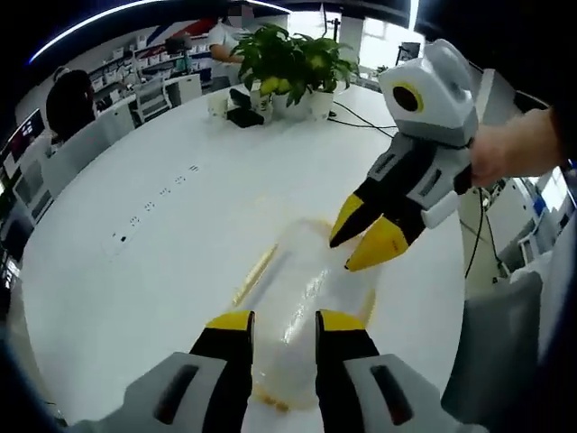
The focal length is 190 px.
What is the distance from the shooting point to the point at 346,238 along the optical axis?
6.63 inches

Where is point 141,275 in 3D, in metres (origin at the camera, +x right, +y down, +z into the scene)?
(-0.212, 0.076, 0.217)

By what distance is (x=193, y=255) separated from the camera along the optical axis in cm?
24.6

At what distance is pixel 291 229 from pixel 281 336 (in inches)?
5.96

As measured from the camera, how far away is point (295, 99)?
1.457 ft

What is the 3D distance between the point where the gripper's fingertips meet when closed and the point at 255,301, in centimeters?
10.4

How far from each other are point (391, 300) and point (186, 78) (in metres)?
3.284

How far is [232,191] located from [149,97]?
274.8 cm

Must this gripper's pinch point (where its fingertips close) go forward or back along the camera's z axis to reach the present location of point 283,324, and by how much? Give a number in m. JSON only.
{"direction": "forward", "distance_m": 0.075}

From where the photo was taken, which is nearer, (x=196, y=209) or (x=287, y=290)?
(x=287, y=290)

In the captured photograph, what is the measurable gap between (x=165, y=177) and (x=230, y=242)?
241 mm

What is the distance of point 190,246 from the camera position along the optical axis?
25.4cm

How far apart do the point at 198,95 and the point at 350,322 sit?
3377mm

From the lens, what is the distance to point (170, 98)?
6.911 ft

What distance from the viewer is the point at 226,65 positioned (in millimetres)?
910

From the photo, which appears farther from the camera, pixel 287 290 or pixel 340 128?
pixel 340 128

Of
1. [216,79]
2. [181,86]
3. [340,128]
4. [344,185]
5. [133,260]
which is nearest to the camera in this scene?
[133,260]

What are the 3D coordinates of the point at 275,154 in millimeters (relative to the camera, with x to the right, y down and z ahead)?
(-21, -153, 404)

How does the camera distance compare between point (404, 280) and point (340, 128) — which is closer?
point (404, 280)

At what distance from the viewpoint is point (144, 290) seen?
20.4cm

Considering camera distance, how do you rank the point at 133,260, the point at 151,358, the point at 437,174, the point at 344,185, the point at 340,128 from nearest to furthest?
the point at 437,174
the point at 151,358
the point at 133,260
the point at 344,185
the point at 340,128

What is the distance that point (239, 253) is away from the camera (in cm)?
25.3

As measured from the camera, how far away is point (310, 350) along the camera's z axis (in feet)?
0.590

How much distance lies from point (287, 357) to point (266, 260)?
125 mm

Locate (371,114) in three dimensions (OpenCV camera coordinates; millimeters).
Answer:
(387, -489, 685)

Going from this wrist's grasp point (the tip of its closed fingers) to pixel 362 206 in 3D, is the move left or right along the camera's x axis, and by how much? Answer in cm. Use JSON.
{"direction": "right", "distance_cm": 6.8}

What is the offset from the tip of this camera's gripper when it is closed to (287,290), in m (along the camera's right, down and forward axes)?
(0.005, 0.031, 0.101)
